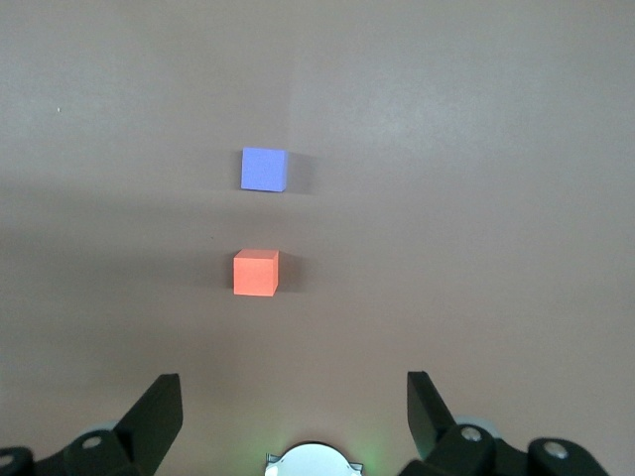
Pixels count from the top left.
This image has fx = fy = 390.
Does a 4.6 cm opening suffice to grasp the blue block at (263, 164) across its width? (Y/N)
N
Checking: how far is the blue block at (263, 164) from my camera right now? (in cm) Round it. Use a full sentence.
The camera sees the blue block at (263, 164) at a depth of 56 cm.
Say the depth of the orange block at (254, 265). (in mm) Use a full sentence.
The orange block at (254, 265) lies at roughly 592 mm from the camera.
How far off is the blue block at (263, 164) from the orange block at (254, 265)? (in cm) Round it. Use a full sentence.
The estimated distance from the blue block at (263, 164) to the orange block at (254, 265) is 15 cm.
